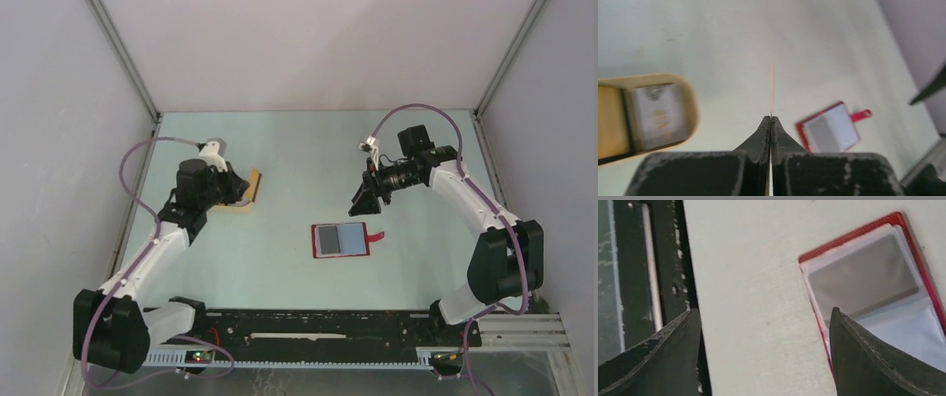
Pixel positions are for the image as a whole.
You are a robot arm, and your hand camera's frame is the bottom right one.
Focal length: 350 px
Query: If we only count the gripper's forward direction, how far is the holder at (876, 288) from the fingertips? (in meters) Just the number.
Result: 0.101
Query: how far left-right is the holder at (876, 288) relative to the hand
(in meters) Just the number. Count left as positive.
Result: -0.094
